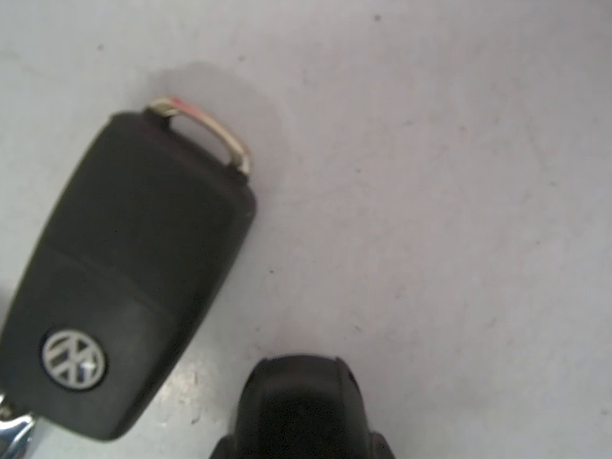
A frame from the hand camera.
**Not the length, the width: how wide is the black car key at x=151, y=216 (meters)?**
Roughly 0.033 meters.

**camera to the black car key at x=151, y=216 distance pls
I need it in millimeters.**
Roughly 68 millimeters.

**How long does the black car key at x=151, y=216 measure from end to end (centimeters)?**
Roughly 6.8 centimeters.

